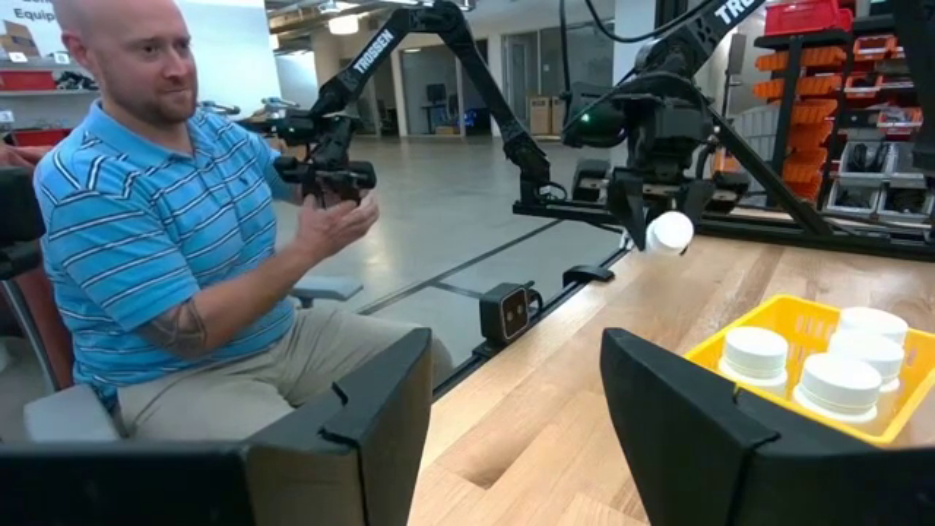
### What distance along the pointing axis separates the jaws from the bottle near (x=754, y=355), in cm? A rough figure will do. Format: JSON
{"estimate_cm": 16}

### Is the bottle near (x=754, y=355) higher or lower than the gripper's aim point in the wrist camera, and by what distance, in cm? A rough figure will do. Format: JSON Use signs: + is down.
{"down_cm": 10}

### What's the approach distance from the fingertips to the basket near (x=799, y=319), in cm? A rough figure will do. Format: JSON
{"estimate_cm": 25}

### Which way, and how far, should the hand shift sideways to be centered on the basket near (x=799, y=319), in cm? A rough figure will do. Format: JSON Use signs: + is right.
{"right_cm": 26}

